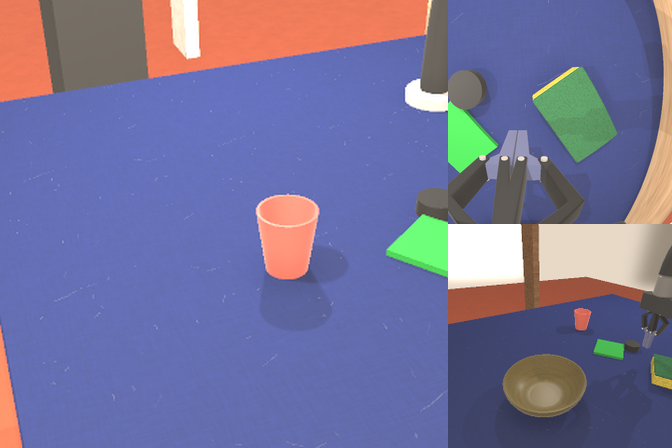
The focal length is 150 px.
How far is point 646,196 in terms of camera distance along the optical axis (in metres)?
0.284

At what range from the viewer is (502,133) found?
0.650 ft

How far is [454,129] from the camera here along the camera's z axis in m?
0.173

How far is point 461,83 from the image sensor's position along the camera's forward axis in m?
0.148

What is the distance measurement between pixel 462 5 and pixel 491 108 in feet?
0.523

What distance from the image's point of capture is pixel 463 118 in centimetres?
17.2

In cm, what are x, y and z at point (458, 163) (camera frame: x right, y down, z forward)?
(-15.9, 8.8, 18.9)

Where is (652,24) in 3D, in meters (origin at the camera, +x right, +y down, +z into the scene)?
(0.178, -0.148, 0.201)

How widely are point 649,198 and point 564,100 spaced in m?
0.330

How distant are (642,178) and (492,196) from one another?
0.333 m

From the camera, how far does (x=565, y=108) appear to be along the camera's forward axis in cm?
17.0

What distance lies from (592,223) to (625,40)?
42.4 cm

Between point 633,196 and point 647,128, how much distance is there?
0.649 feet

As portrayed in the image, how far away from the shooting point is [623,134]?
0.243m

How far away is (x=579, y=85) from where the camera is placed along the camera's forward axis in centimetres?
16.6

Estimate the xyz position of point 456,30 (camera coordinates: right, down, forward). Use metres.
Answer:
(-0.137, -0.112, 0.143)

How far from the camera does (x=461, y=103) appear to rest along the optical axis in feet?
0.505
